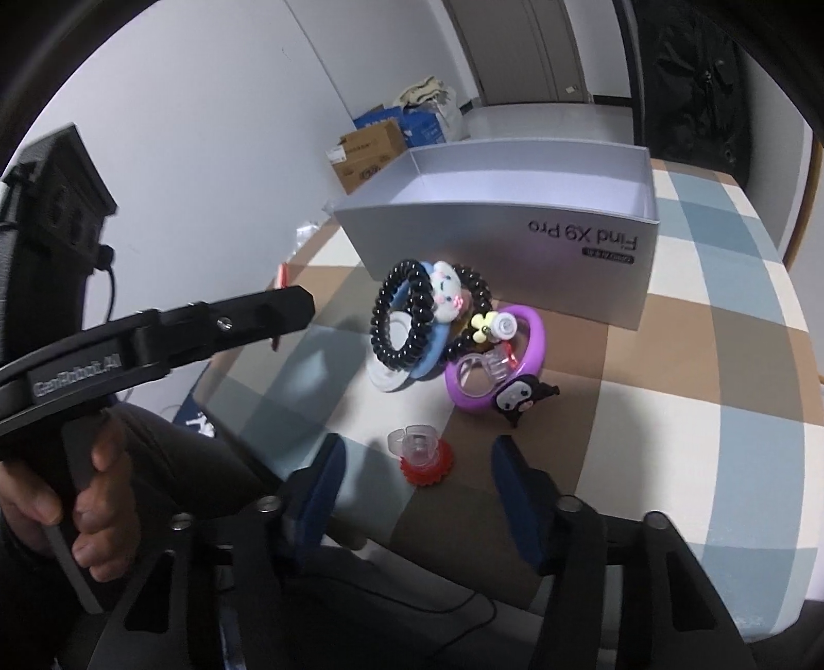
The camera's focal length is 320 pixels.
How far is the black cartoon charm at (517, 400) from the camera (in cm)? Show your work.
Physical size ≈ 2.0 cm
Edge pixels: (501, 413), (541, 382)
Size in the image = √((541 − 501)² + (413 − 382)²) = 51 px
Depth = focal length × physical size / size in the image = 320 × 2.0 / 51 = 12.5 cm
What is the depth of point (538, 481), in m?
0.084
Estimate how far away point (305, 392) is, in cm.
18.5
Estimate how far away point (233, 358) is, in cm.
23.7
